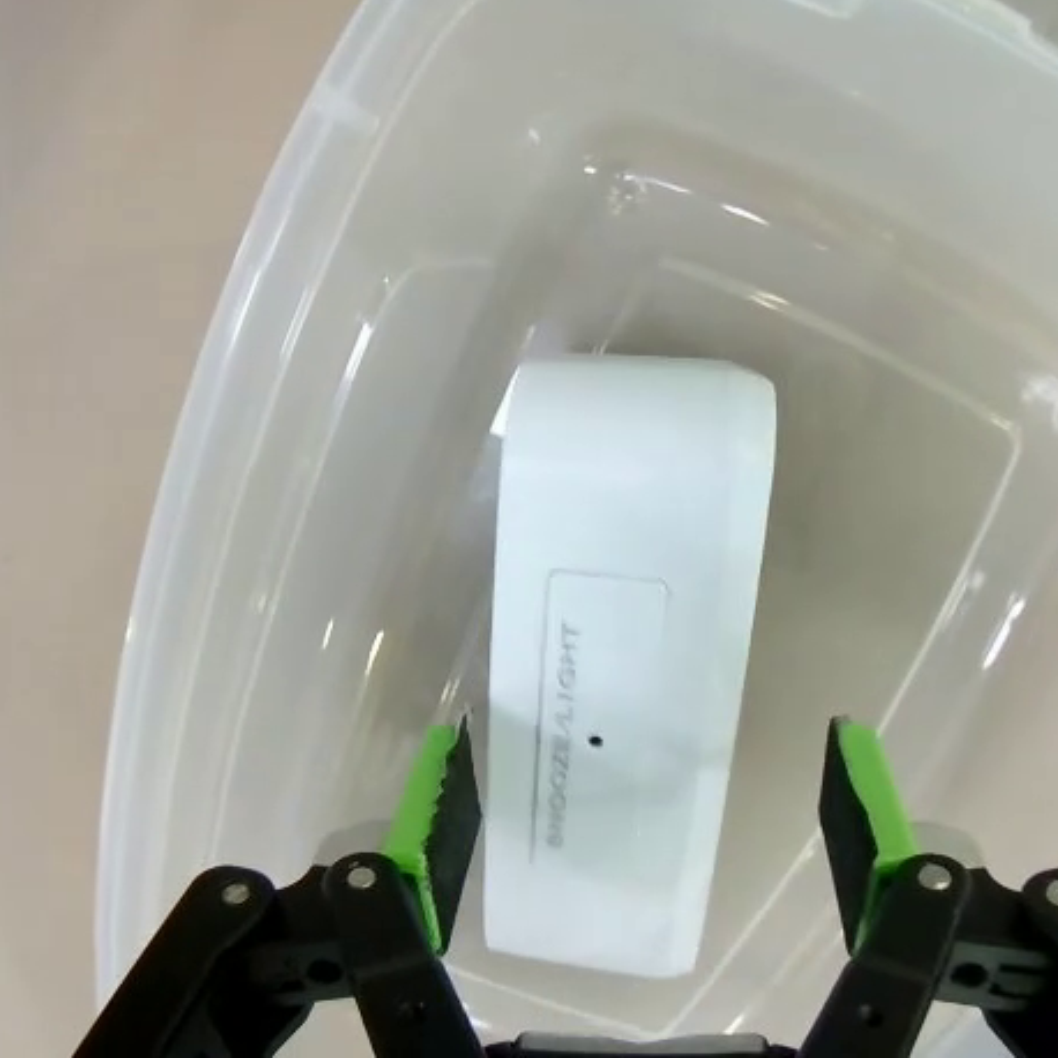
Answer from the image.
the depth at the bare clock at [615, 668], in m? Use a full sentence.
The bare clock at [615, 668] has a depth from the camera of 0.151 m.
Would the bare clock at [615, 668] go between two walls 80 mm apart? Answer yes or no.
Yes.
